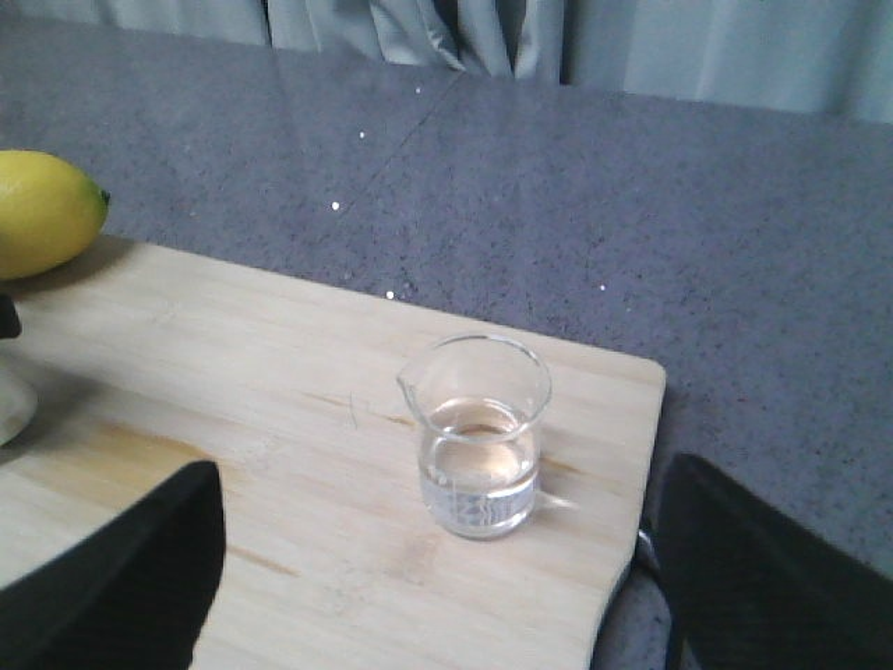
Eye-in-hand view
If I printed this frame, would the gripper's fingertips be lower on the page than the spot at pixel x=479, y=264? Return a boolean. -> True.
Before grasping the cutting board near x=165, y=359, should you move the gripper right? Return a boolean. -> False
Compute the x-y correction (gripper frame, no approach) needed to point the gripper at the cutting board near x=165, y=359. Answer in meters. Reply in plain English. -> The sideways and vertical offset from the gripper's axis to the cutting board near x=165, y=359 is 0.133 m left and 0.061 m down.
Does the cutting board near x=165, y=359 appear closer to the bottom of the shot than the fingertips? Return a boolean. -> False.
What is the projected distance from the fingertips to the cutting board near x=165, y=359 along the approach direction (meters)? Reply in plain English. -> Ignoring sideways offset, the cutting board near x=165, y=359 is ahead of the fingertips along the gripper's pointing direction by 0.201 m.
